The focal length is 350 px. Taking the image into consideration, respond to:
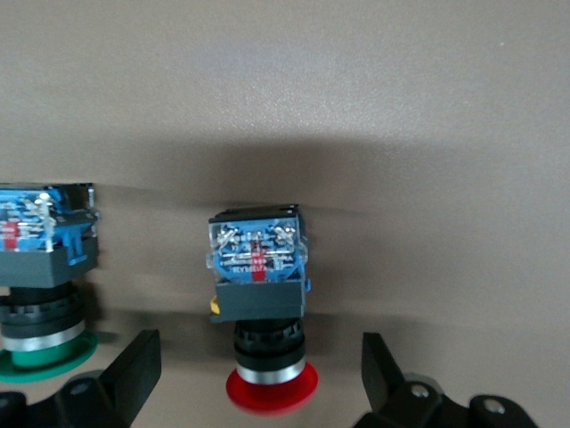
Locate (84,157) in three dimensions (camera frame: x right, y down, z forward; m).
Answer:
(-0.088, -0.025, 0.148)

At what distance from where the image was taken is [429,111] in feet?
0.452

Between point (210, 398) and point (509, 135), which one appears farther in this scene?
point (210, 398)

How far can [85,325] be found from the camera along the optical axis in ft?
0.544

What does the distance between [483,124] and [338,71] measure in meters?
0.062

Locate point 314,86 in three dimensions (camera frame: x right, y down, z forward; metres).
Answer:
(0.011, -0.052, 0.138)

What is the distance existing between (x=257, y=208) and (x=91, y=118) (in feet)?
0.264

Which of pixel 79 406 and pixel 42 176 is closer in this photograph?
pixel 79 406

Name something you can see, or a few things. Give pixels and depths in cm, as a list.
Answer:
- green button [40, 293]: 13.5 cm
- red button [261, 307]: 12.9 cm

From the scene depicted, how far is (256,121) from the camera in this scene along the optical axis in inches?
5.59

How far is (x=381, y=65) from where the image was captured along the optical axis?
13.5 centimetres

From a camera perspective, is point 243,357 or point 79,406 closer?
point 79,406

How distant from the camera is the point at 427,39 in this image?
133mm

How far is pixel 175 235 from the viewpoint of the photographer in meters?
0.154

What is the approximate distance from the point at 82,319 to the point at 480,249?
0.176m

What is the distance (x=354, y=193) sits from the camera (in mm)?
146

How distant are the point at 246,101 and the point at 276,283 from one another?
74 millimetres

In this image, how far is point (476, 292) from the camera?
5.99 inches
